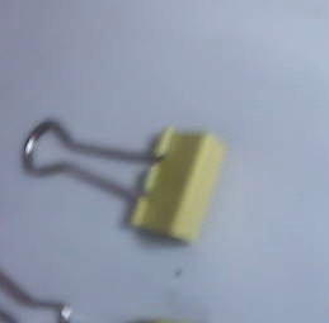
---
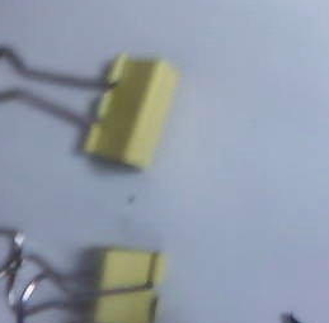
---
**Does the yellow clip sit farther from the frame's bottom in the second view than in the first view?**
yes

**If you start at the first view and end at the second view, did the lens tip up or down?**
down

